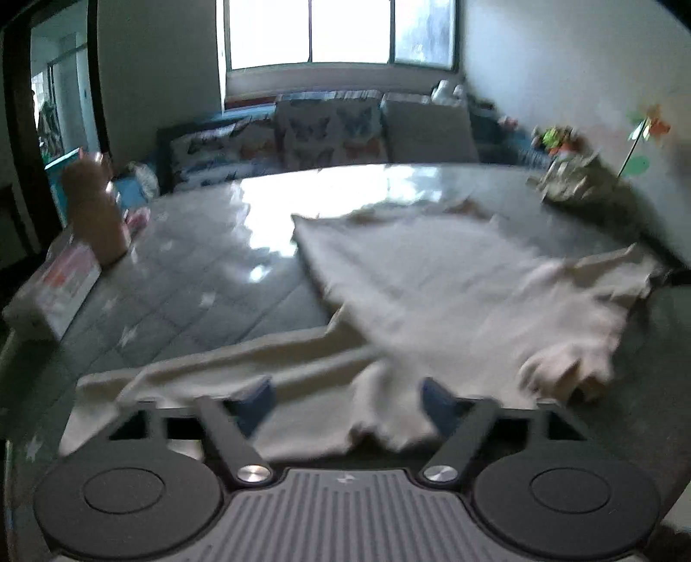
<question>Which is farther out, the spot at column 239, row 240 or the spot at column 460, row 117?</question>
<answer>spot at column 460, row 117</answer>
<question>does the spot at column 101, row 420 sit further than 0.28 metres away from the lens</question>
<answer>nope</answer>
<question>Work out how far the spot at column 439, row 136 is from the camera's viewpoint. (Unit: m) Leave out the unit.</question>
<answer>1.8</answer>
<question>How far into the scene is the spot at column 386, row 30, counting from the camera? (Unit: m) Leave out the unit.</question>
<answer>2.0</answer>
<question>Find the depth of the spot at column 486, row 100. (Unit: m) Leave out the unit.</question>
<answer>2.2</answer>
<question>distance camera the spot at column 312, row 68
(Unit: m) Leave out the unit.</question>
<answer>2.0</answer>
